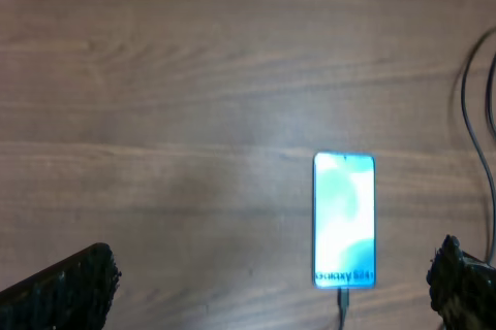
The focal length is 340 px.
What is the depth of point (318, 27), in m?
0.43
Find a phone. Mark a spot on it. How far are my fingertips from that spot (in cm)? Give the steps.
Where the fingertips would meet: at (276, 263), depth: about 9.5 cm
Phone: at (344, 222), depth: about 40.0 cm
Ahead = object depth - fingertip depth = 40.0 - 9.5 = 30.5 cm
Right of the fingertips: about 7.8 cm
Down from the fingertips: about 5.8 cm
Distance = sqrt(ahead^2 + right^2 + down^2) = sqrt(30.5^2 + 7.8^2 + 5.8^2) = 32.0 cm
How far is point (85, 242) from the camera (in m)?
0.37
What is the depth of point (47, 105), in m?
0.38
